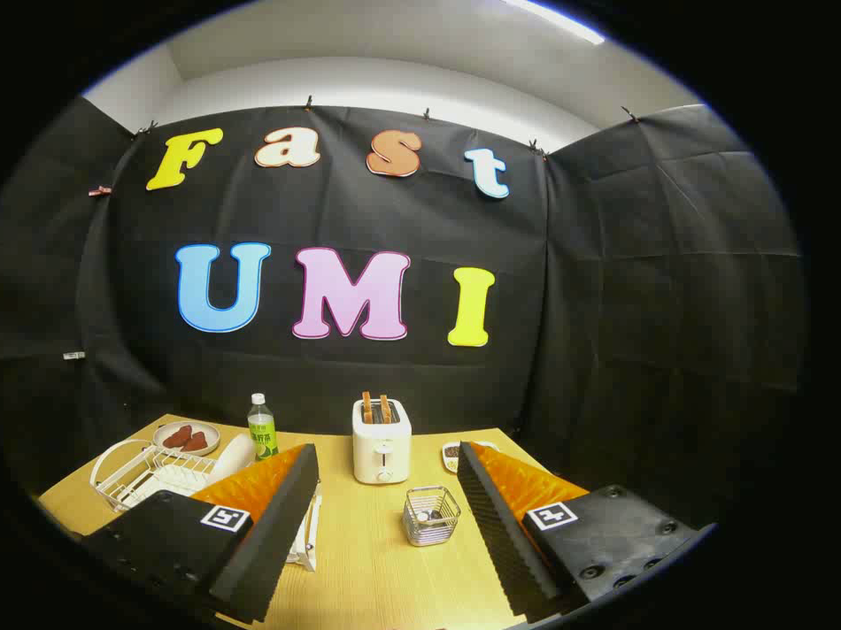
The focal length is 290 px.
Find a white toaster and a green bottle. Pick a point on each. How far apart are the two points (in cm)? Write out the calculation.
White toaster: pixel (381, 440), depth ≈ 52.1 cm
Green bottle: pixel (262, 427), depth ≈ 54.4 cm
Offset in the image plane ≈ 25.8 cm
Depth offset = 54.4 − 52.1 = 2.3 cm
Straight-line distance = √(offset in the image plane² + depth offset²) = √(25.8² + 2.3²) = 25.9 cm
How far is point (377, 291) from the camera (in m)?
0.843
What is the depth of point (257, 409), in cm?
55.2
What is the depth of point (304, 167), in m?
0.764
